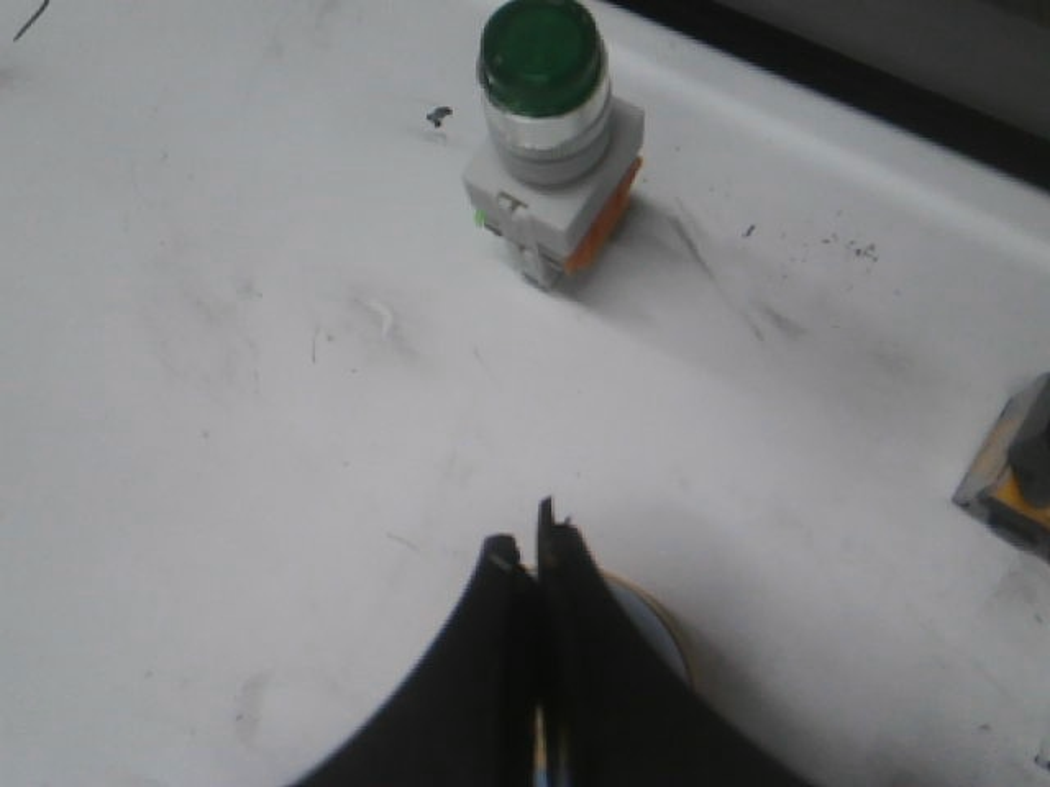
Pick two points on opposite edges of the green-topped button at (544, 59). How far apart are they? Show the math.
Real size ≈ 2.4 cm
Edge pixels: (481, 59), (601, 59)
Size in the image = 601 - 481 = 120 px
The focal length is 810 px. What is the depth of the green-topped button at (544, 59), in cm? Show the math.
Depth = focal length * real size / size in the image = 810 * 2.4 / 120 = 16.2 cm
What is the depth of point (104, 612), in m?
0.21
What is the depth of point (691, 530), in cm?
20.7
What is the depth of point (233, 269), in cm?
24.4
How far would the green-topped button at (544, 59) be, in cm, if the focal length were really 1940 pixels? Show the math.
Depth = focal length * real size / size in the image = 1940 * 2.4 / 120 = 38.8 cm
